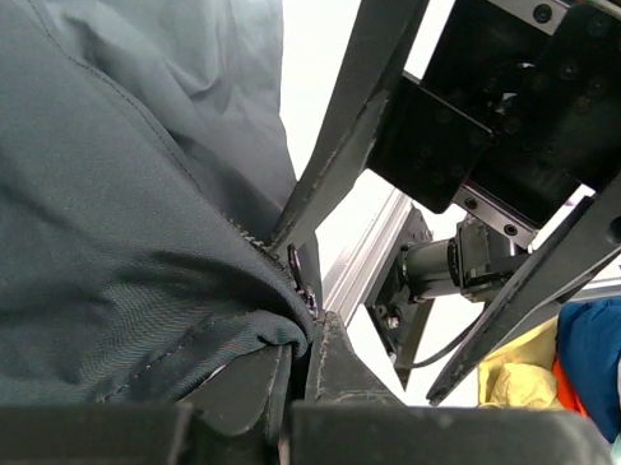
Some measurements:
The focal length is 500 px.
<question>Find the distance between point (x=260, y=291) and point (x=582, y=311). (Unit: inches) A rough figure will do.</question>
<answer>~28 inches</answer>
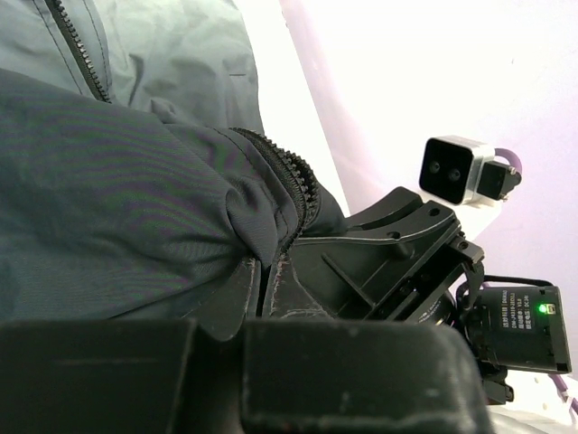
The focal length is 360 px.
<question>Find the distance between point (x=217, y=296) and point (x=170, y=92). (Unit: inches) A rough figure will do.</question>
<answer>~9 inches</answer>
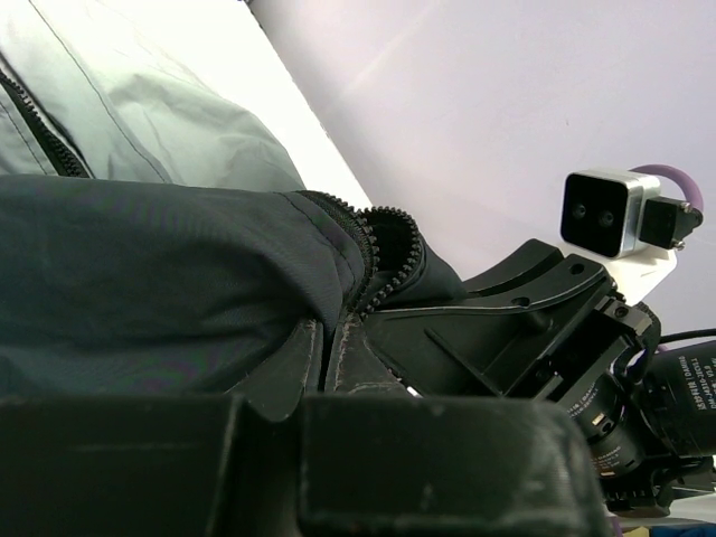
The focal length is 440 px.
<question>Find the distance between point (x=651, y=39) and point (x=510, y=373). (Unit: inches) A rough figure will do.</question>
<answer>~20 inches</answer>
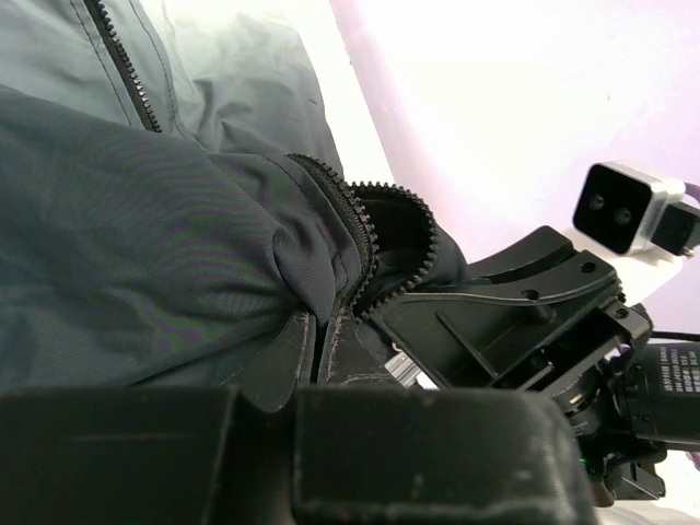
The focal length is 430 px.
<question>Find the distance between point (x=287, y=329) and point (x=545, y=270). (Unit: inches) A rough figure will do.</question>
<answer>~6 inches</answer>
